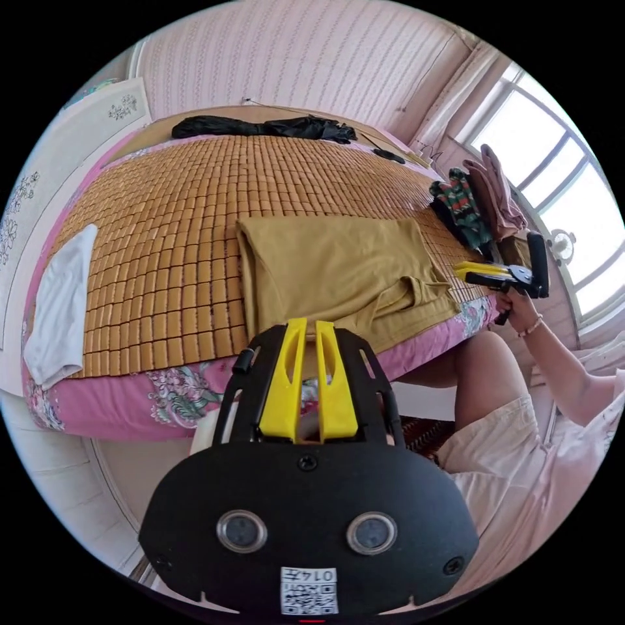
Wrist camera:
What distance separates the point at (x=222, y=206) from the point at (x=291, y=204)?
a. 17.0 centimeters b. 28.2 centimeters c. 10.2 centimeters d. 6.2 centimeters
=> a
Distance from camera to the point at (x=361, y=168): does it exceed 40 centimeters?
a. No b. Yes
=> b
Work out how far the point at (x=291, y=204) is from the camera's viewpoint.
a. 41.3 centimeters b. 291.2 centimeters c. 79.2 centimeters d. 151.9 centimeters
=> a
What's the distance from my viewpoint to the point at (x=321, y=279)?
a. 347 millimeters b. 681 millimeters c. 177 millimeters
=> a
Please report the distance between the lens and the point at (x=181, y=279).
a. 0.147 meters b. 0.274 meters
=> b
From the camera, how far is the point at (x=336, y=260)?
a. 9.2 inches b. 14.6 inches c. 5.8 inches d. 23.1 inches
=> b
